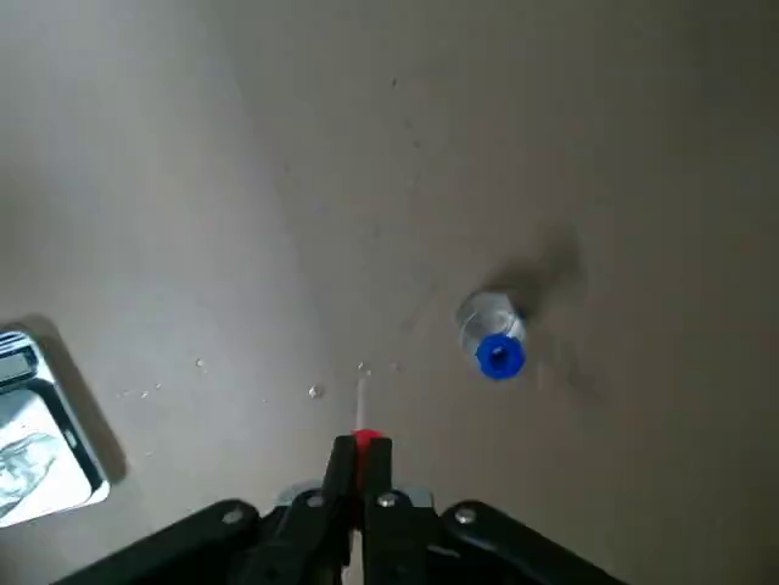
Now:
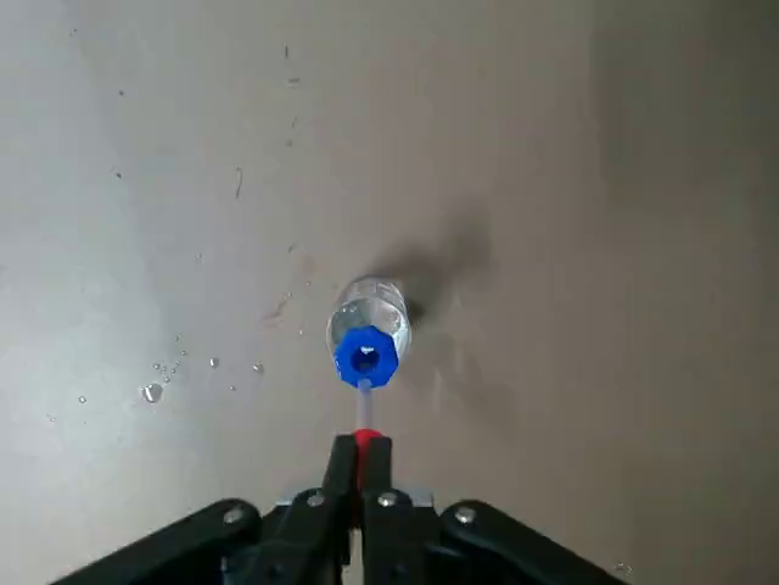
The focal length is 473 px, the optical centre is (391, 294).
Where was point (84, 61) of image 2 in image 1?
[262, 147]
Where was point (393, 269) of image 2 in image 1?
[502, 283]
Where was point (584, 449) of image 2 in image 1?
[674, 421]
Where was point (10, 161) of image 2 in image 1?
[212, 225]
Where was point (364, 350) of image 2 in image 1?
[495, 350]
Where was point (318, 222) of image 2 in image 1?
[441, 250]
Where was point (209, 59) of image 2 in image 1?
[353, 134]
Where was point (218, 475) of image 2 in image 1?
hidden
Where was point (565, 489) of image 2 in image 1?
[658, 456]
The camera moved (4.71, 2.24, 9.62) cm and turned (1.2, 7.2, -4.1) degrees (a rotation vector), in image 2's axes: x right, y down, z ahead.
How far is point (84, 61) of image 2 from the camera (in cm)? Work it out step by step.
Same point in image 1: (262, 147)
Lens distortion: small
Corrected for the turn = (262, 147) rotated by (-1.2, -7.2, 4.1) degrees = (208, 141)
Disparity in x = 208 − 84 = 124 px
Pixels from centre = 208 − 391 = -183 px
Depth = (focal length × move right − pixels from centre × move ahead) / disparity = (473 × 4.71 − (-183) × 9.62) / 124 = (2227.83 − (-1760.46)) / 124 = 3988.29 / 124 = 32.2 cm
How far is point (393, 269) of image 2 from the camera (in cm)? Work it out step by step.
Same point in image 1: (502, 283)
Lens distortion: small
Corrected for the turn = (502, 283) rotated by (-1.2, -7.2, 4.1) degrees = (441, 299)
Disparity in x = 441 − 393 = 48 px
Pixels from centre = 441 − 391 = 50 px
Depth = (focal length × move right − pixels from centre × move ahead) / disparity = (473 × 4.71 − 50 × 9.62) / 48 = (2227.83 − 481) / 48 = 1746.83 / 48 = 36.4 cm
